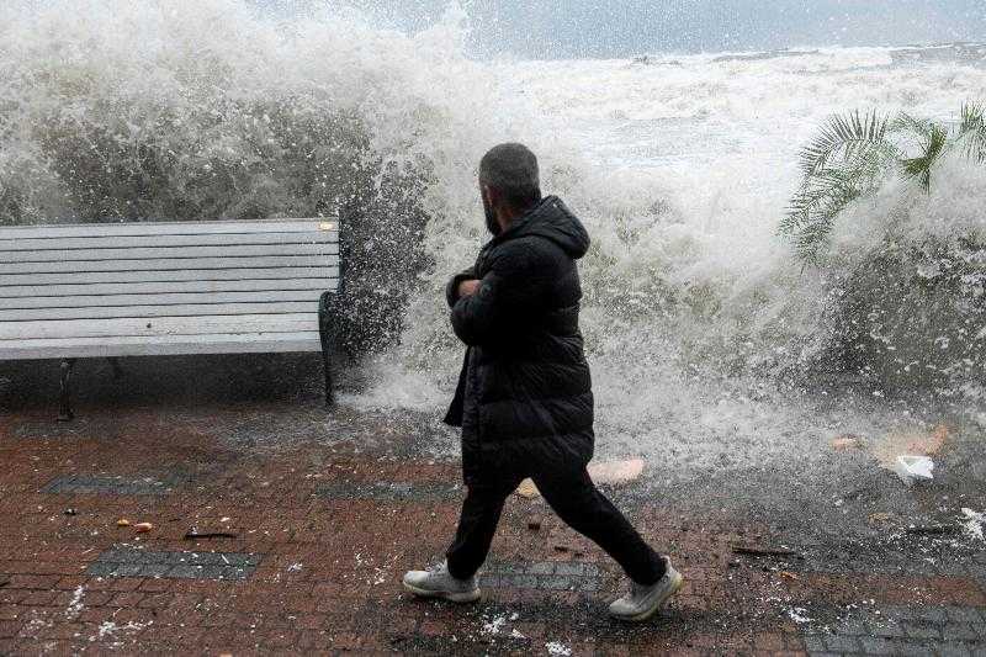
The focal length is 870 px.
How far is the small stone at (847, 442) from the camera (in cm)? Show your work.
Edges: (830, 444), (861, 442)
Real size ≈ 18.4 cm
Apparent size = √((861 - 830)² + (444 - 442)²) = 31 px
Distance from the camera = focal length × real size / apparent size = 870 × 18.4 / 31 = 516.4 cm
